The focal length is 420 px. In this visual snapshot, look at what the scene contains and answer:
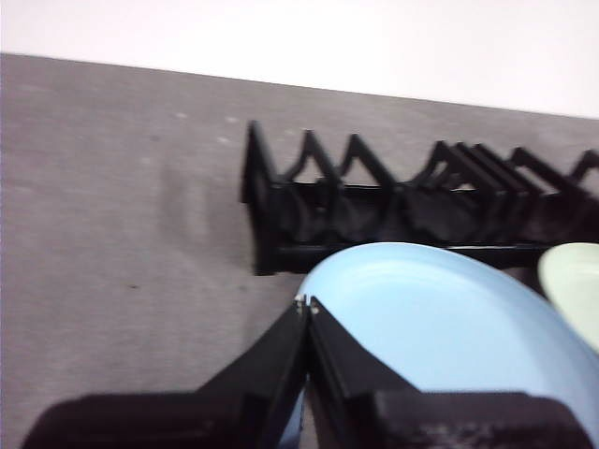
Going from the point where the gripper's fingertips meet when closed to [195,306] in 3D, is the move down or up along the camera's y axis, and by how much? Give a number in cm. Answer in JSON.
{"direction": "down", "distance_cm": 2.8}

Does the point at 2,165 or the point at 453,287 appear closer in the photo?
the point at 453,287

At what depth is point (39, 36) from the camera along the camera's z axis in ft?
2.08

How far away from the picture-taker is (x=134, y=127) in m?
0.49

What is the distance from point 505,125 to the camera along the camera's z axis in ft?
2.54

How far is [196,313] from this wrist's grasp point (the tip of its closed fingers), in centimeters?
16.7

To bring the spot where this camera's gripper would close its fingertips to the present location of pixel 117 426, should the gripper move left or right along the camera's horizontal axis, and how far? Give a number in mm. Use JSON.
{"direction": "left", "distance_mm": 23}

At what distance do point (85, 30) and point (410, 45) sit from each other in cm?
54.4

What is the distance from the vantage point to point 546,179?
42.3 cm

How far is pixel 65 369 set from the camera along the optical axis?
23.0 cm

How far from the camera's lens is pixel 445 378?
0.27m

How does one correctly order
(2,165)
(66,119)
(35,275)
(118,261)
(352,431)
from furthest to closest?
(66,119) → (2,165) → (118,261) → (35,275) → (352,431)

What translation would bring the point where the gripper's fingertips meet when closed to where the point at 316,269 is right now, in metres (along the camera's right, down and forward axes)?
(0.007, 0.005, 0.171)

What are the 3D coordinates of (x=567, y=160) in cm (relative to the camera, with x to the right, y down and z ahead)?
(41.3, -10.3, 67.6)

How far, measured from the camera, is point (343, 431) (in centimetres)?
7.5

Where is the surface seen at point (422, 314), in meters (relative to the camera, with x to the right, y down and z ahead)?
(0.086, 0.067, 0.317)

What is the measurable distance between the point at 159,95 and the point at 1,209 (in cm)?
31.5

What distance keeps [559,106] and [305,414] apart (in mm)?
961

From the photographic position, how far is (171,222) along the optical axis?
35.7 centimetres

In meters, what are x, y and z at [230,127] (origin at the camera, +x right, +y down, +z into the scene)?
(-0.098, -0.126, 0.548)

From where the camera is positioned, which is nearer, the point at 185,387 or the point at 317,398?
the point at 317,398

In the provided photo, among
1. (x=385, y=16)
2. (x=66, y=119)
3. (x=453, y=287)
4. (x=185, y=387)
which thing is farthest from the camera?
(x=385, y=16)

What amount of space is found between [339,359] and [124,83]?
2.056 ft

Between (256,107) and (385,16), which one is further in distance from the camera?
(385,16)

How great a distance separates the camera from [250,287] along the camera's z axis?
1.014 feet

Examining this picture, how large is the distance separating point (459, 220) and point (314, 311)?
312mm

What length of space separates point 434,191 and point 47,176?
366 millimetres
